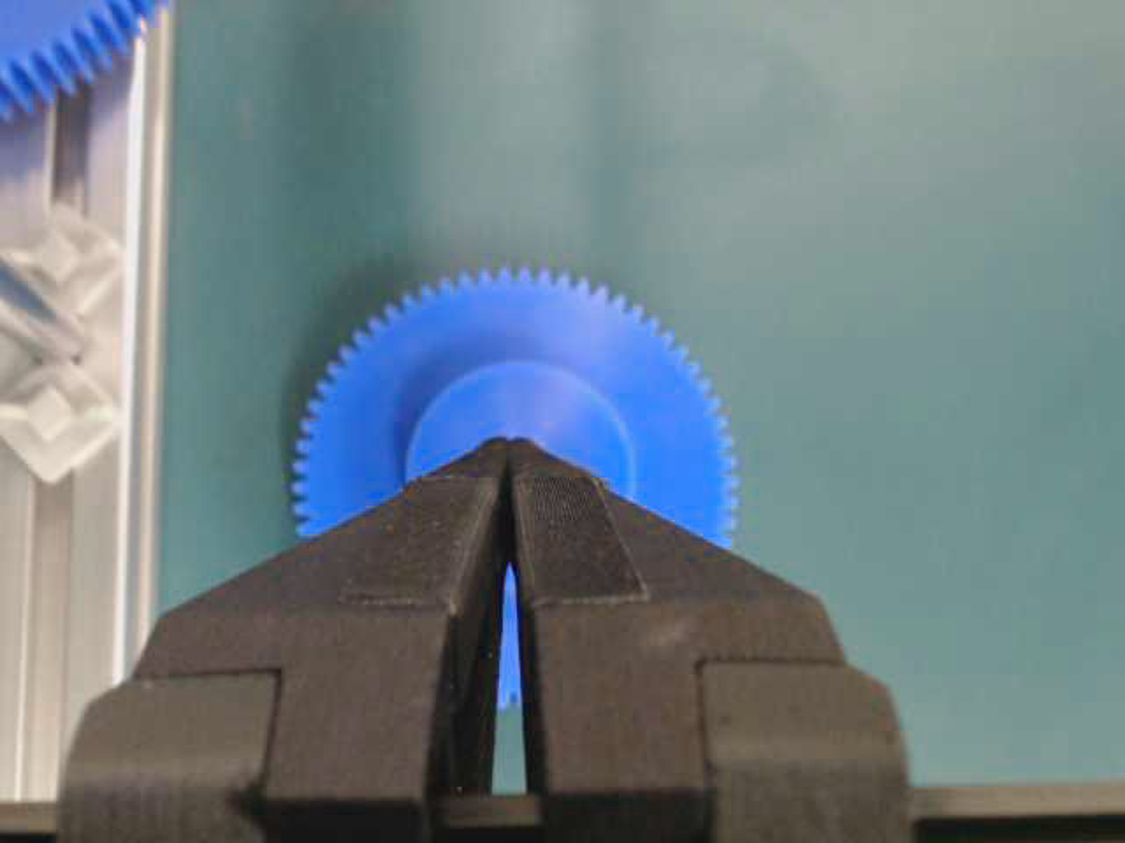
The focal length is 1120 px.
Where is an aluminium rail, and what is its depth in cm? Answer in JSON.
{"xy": [97, 527], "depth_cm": 24.0}
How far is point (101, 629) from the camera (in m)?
0.23
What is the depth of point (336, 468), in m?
0.26
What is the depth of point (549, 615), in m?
0.10
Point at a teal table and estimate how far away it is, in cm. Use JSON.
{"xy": [879, 262], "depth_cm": 29.5}
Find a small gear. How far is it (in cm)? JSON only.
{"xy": [514, 408], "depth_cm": 25.7}
